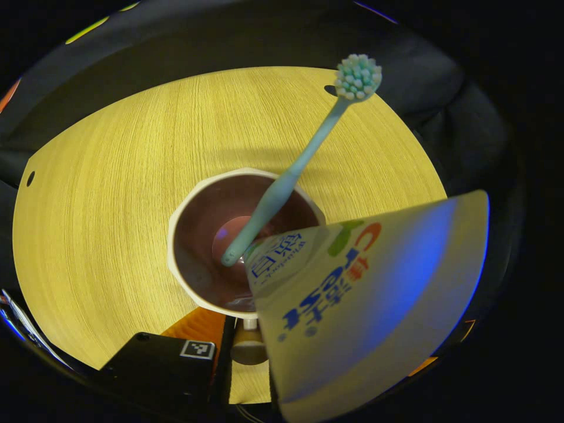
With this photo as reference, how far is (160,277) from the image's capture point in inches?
7.96

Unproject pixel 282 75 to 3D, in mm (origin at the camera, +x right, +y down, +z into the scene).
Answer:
(20, -360, 330)

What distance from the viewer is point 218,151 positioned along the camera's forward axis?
0.890ft

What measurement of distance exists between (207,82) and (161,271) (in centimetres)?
42.7

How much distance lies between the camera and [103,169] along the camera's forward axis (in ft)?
0.710

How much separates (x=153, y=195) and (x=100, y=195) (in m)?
0.117

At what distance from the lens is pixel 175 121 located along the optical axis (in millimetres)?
267

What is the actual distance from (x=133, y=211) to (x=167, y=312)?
17.7 centimetres

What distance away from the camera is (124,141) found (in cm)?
23.6

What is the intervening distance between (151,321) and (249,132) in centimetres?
37.3

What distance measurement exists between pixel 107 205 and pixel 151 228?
0.107 m

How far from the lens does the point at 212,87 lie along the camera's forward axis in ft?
0.964

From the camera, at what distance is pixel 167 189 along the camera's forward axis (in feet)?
0.771

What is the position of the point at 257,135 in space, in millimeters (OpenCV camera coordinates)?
(-37, -144, 288)

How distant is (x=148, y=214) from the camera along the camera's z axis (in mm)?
219

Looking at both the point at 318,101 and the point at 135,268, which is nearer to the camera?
the point at 135,268

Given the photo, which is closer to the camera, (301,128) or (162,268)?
(162,268)

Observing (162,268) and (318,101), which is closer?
(162,268)

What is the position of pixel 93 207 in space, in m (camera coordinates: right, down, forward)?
(-0.310, -0.012, 0.194)

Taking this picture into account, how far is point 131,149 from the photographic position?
0.775ft

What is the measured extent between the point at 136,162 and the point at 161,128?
8.8 centimetres
